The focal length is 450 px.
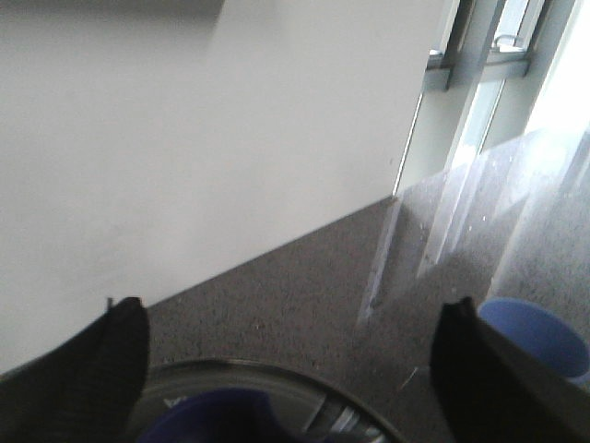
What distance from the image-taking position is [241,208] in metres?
0.488

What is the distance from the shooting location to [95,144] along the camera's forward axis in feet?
1.095

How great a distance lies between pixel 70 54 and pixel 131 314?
25.5 centimetres

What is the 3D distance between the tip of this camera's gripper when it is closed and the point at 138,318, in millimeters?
39

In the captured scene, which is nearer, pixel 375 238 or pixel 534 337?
pixel 534 337

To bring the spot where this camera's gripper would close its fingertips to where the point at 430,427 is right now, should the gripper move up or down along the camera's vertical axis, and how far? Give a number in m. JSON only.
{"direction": "down", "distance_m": 0.153}

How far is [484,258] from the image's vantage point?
0.640 meters

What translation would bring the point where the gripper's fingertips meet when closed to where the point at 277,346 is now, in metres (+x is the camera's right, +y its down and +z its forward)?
(-0.017, 0.102, 0.314)

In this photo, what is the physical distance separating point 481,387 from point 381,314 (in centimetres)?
42.8

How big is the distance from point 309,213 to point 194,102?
0.261 meters

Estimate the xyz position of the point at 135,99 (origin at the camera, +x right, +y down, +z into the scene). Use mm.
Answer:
(-120, -78, 342)

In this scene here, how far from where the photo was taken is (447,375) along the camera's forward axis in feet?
0.310

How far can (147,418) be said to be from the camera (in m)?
0.098

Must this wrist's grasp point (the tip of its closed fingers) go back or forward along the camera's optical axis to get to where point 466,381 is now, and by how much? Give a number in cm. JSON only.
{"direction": "back", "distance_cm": 3.0}

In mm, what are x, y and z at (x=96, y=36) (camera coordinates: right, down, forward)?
(-131, -109, 302)

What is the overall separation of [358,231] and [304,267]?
0.438 feet

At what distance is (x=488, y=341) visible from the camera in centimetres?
9.2

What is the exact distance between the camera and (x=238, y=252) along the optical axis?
520 millimetres

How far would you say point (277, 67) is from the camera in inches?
17.31

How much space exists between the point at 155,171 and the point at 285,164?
170 mm

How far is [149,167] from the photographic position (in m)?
0.377

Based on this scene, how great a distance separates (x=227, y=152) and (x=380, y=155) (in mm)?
312

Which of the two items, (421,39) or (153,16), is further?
(421,39)

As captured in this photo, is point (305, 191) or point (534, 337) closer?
point (534, 337)

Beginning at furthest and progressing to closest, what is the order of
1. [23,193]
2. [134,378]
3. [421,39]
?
[421,39] → [23,193] → [134,378]

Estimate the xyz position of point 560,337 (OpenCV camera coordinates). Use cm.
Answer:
(20.3, 10.2, 35.1)

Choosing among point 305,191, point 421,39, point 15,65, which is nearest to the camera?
point 15,65
